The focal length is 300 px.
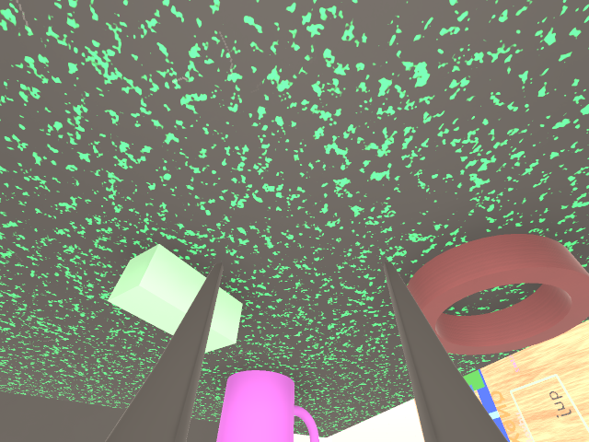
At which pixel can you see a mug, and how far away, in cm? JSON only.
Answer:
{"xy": [261, 409], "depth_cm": 28.7}

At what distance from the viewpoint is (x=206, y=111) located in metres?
0.13

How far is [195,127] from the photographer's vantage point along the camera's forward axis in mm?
132

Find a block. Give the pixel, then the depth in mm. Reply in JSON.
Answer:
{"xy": [170, 295], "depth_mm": 176}

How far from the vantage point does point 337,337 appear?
0.851 feet

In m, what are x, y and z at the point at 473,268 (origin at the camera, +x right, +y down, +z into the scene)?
(0.098, 0.026, 0.164)

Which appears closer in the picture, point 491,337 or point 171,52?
point 171,52

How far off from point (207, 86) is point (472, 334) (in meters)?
0.24

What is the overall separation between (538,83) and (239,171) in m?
0.13

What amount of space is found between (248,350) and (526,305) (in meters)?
0.23

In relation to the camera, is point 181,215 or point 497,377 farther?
point 497,377

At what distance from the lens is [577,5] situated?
9.9 cm

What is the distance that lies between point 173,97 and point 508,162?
0.15 m

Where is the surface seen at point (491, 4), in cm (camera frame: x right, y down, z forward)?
(6.6, -7.2, 10.0)

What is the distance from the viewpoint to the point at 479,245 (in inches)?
6.75

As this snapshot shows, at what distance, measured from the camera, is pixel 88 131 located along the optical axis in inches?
5.28

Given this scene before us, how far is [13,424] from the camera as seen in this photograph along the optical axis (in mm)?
480

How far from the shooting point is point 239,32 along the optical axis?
10.7 centimetres

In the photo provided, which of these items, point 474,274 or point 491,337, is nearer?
point 474,274
